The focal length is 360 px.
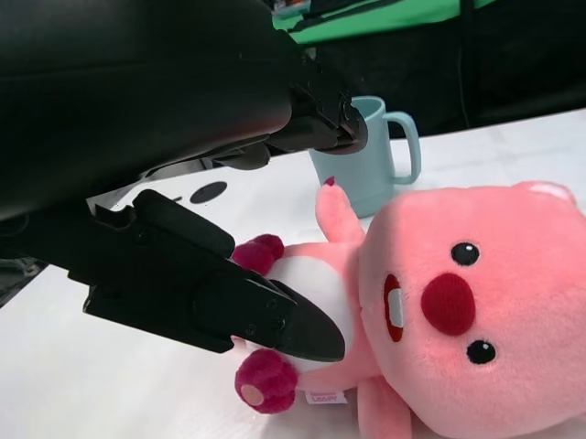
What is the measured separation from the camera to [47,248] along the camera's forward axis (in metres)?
0.071

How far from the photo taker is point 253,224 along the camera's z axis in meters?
0.419

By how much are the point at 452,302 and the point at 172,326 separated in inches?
4.25

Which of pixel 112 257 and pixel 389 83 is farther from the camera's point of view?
pixel 389 83

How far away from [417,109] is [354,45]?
173 millimetres

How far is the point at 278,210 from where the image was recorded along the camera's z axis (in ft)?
1.401

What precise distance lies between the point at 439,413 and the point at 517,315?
0.051 metres

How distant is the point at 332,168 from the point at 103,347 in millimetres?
264

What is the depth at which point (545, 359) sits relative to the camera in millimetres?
134

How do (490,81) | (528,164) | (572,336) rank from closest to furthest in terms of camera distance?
(572,336) → (528,164) → (490,81)

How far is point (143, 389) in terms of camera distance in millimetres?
268

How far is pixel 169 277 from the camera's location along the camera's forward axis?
8.6 cm

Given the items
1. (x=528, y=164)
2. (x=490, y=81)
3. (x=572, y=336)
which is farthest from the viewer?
(x=490, y=81)

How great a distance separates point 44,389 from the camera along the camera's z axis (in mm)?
299

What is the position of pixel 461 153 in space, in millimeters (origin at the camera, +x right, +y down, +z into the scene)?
(184, -75, 405)

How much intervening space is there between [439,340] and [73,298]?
0.409m

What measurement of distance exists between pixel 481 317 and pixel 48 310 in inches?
17.46

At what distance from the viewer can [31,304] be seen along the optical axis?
0.427 metres

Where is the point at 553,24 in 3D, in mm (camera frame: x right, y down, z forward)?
(426, -327, 600)

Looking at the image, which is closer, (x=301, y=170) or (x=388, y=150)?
(x=388, y=150)

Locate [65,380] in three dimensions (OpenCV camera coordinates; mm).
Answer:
(-195, 135, 301)

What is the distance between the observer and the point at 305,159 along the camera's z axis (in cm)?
52.4
